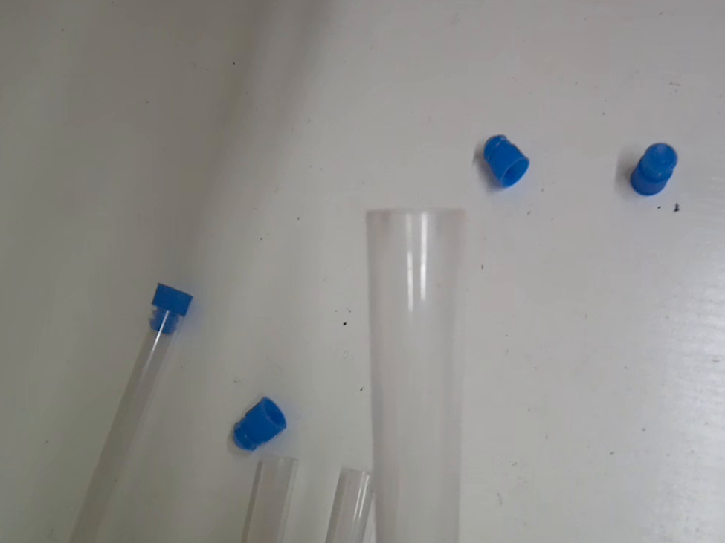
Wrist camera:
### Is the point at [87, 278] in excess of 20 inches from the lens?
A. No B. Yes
A.

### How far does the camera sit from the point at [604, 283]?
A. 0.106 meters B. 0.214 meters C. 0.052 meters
B.

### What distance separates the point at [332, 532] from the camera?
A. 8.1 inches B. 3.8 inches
A.

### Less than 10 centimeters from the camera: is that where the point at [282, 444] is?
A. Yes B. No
B.

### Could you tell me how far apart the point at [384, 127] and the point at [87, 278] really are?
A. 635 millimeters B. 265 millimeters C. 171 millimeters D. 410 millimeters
C.

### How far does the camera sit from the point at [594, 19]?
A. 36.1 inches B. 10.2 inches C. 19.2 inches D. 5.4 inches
B.

